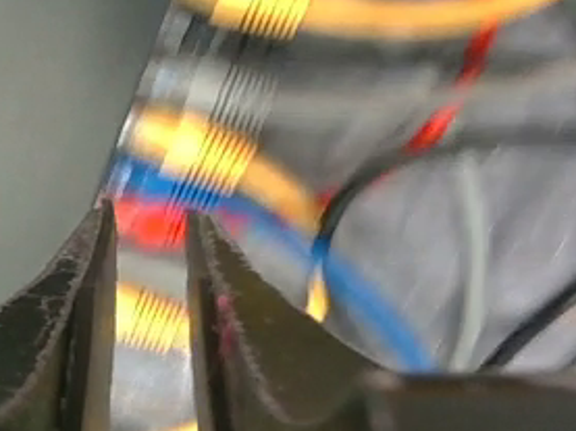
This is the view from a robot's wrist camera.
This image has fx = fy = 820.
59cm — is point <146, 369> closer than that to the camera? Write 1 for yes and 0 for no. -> 1
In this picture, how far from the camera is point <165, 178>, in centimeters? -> 22.1
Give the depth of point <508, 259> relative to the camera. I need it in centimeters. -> 27.5
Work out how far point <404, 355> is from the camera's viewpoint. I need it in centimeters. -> 27.3
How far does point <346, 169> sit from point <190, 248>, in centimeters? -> 13.1
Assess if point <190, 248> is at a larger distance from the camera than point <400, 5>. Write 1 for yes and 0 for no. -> 0
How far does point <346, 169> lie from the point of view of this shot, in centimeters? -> 25.4
